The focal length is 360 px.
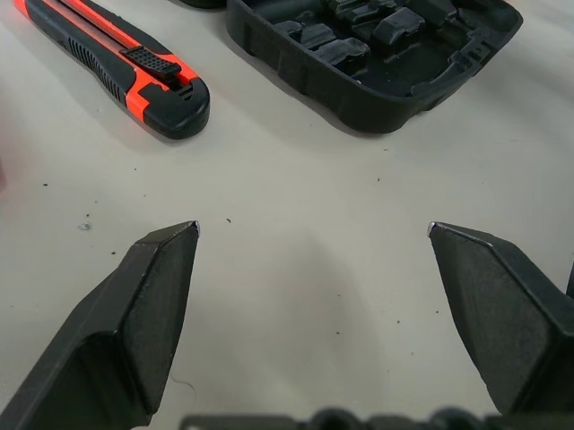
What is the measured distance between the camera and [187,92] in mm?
162

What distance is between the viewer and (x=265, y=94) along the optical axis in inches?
7.43

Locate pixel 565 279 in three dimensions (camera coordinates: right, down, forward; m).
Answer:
(0.133, 0.030, 0.166)

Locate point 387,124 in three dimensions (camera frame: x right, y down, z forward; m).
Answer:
(0.052, -0.049, 0.185)

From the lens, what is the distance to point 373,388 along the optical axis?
0.115 m

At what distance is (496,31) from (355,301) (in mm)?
256

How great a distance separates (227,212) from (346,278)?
5.3 cm

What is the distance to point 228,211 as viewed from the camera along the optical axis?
5.56 inches

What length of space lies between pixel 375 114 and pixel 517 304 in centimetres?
13.3

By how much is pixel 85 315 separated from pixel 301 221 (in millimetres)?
96

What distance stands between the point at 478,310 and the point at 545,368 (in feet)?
0.061

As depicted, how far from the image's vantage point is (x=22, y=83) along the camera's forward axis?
15.6 cm

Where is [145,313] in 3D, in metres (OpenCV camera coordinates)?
(-0.026, 0.018, 0.066)

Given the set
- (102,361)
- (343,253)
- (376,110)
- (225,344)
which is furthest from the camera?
(376,110)

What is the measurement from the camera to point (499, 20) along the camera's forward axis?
0.279 m

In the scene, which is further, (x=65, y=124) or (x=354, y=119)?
(x=354, y=119)

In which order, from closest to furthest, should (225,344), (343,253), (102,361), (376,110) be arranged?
(102,361) → (225,344) → (343,253) → (376,110)

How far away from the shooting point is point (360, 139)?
0.186m

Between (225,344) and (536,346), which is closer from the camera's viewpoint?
(536,346)

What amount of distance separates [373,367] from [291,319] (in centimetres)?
3.2

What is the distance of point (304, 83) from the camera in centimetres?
18.8

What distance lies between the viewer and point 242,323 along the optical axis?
0.381 ft
